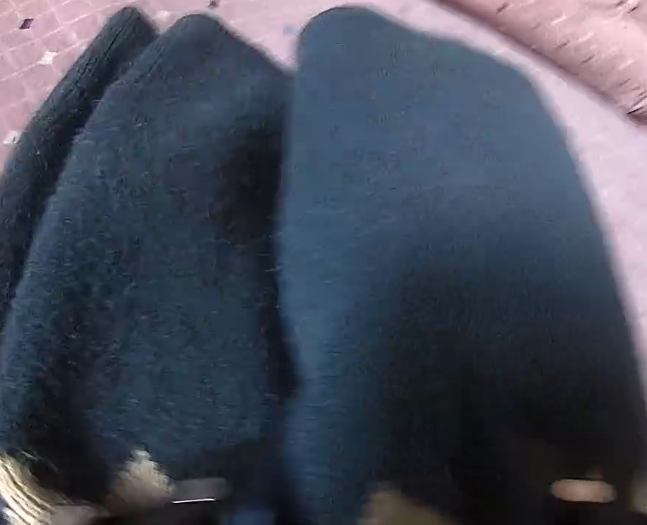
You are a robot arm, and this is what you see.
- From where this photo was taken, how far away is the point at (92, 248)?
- 117 mm
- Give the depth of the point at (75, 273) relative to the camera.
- 114 mm
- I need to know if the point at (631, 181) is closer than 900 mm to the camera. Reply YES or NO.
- YES
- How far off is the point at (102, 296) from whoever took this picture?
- 115 mm
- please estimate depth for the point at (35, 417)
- 99 mm
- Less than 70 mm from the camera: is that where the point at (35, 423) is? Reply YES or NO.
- NO
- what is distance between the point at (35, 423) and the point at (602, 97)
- 718 mm
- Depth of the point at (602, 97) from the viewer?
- 549 mm
